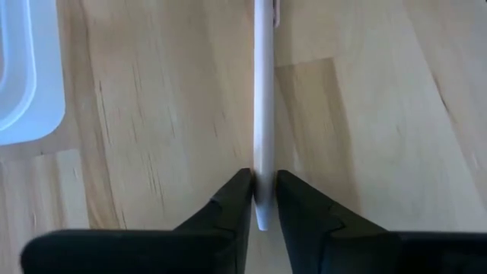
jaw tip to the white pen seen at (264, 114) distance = 3 centimetres
